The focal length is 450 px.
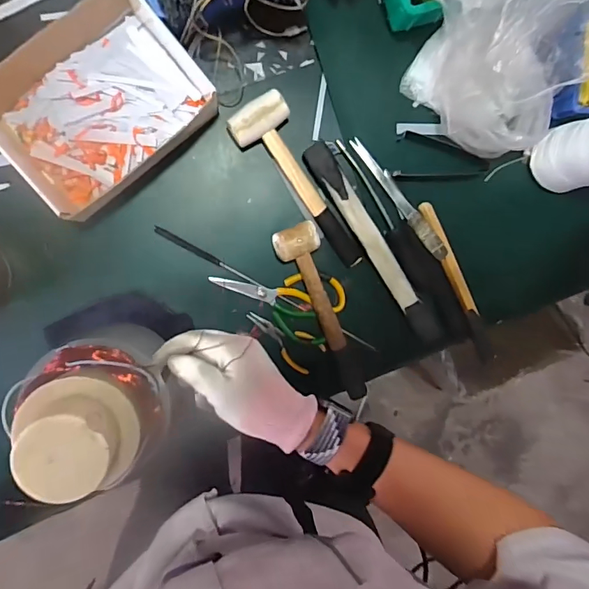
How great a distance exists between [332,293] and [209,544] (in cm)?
35.2

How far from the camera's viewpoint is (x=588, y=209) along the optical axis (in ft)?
2.573

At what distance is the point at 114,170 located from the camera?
0.587 m

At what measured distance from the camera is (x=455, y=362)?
1.061 m

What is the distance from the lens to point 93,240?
0.609 meters

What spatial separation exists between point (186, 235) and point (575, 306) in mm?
969

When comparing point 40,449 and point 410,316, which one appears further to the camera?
point 410,316

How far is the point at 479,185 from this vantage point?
0.699m

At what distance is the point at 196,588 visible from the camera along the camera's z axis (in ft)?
1.172

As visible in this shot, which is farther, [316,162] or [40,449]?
[316,162]

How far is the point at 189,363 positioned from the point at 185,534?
0.250 meters

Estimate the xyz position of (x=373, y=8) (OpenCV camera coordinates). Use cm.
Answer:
(11.2, -40.6, 63.4)

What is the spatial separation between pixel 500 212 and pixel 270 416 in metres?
0.565

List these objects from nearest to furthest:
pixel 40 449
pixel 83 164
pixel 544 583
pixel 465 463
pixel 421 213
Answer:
pixel 544 583, pixel 40 449, pixel 83 164, pixel 421 213, pixel 465 463

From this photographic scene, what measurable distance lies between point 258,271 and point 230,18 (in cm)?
34.5

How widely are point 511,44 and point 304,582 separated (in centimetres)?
52.1

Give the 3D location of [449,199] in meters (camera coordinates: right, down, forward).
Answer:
(0.242, -0.149, 0.710)

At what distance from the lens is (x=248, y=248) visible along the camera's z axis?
646 millimetres

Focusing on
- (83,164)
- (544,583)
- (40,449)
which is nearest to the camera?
(544,583)

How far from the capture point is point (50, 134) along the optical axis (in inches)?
22.50

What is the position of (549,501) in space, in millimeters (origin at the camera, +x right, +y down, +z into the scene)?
(957, 775, 1744)

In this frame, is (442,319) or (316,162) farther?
(442,319)

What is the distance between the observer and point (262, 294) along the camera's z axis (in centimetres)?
64.6
